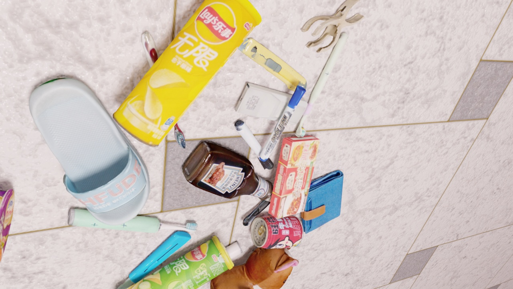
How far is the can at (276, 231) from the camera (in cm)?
76.3
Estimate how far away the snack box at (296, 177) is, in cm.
68.3
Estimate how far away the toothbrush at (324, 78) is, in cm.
62.3
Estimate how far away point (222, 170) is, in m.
0.625
